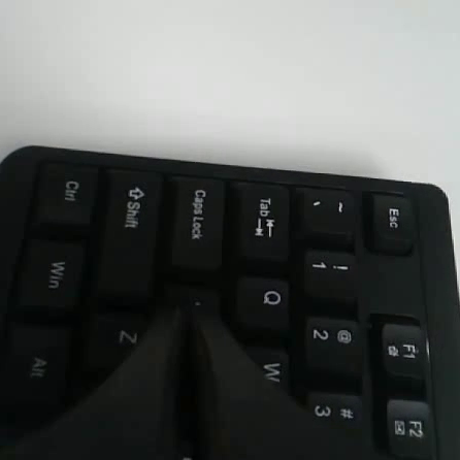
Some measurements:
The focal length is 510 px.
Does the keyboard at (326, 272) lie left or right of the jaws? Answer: Right
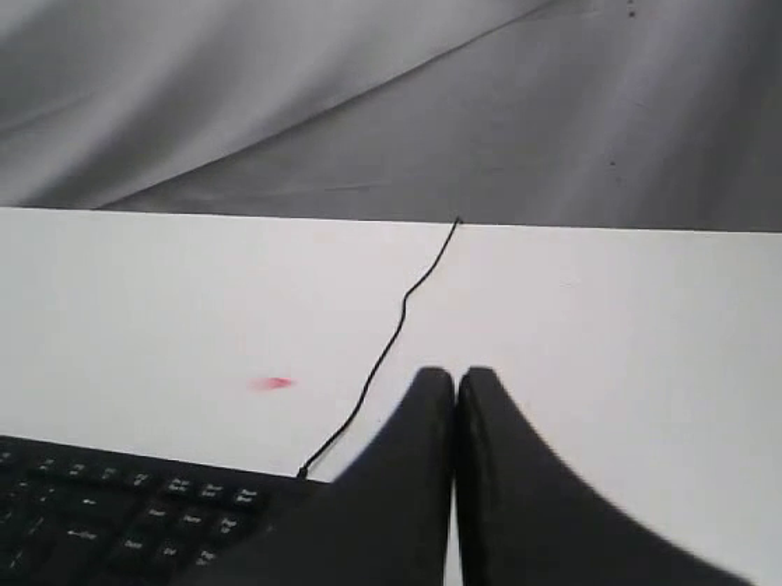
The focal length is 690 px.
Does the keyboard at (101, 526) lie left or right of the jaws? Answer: Left
